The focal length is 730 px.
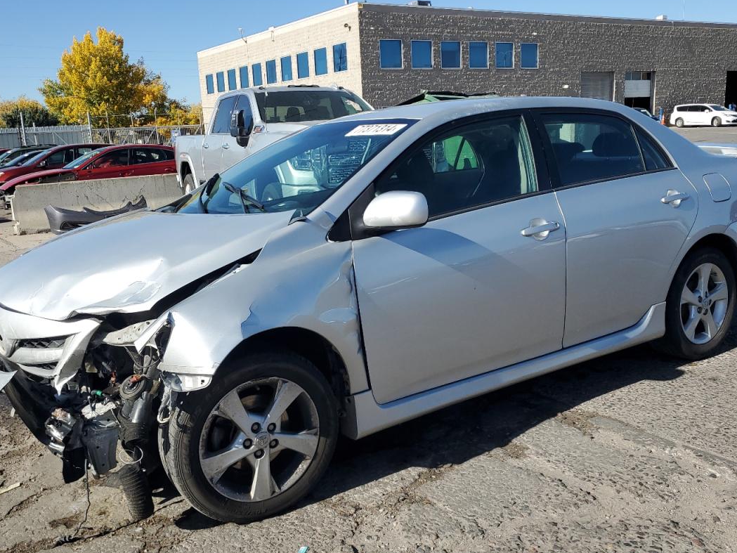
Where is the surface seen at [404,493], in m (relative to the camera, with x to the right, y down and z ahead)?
(0.16, 1.00, 3.33)

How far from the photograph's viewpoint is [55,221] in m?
9.41

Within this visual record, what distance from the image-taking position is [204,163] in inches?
465

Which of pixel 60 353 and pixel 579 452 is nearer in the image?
pixel 60 353

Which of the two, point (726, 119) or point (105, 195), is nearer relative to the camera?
point (105, 195)

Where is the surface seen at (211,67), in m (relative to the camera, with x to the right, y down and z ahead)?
(-12.42, -16.45, 57.83)

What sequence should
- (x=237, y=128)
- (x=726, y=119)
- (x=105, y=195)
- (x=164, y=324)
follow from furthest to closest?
(x=726, y=119) > (x=105, y=195) > (x=237, y=128) > (x=164, y=324)

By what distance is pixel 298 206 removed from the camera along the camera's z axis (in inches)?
140

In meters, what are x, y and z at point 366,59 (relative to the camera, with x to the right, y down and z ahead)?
(-0.13, -12.54, 42.42)

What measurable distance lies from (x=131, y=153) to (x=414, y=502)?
17739 millimetres

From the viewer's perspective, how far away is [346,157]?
149 inches

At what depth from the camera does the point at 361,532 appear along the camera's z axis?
3.02 metres

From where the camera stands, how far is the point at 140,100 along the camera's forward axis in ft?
202

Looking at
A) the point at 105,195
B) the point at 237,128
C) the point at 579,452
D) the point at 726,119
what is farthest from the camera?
the point at 726,119

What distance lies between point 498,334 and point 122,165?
17.1 metres

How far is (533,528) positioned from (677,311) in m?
2.16

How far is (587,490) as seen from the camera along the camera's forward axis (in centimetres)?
326

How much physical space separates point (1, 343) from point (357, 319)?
1.65m

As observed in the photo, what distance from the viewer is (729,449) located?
357 cm

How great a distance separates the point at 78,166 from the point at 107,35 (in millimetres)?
43128

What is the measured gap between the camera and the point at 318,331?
3.13 m

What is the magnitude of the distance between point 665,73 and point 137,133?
1493 inches

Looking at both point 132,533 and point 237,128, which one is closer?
point 132,533
